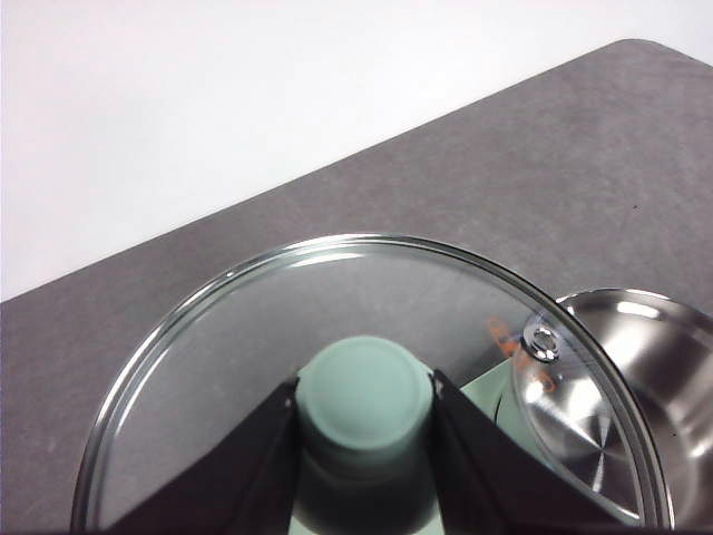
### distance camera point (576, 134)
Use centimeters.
Point (576, 134) sits about 69.8cm away.

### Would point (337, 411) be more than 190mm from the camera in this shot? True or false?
false

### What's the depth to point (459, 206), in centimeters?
Somewhere near 61.4cm.

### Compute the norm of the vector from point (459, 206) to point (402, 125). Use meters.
0.173m

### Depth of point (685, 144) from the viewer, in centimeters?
Looks like 67.5cm.

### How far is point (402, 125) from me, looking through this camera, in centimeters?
71.5cm, roughly.

